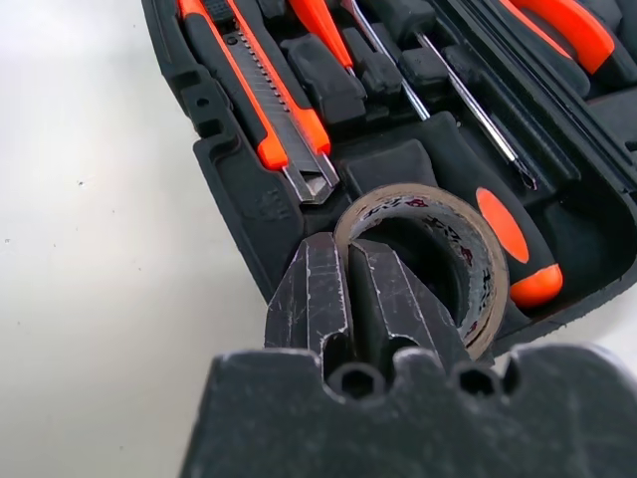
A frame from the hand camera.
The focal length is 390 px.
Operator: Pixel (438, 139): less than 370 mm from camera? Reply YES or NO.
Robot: YES.
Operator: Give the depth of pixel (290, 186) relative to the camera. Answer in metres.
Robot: 0.142 m.
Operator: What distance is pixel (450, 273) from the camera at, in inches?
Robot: 4.8 in.
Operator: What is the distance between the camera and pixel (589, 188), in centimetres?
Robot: 15.3 cm.
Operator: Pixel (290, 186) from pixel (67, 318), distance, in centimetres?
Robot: 9.0 cm.
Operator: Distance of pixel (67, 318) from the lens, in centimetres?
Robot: 13.5 cm.
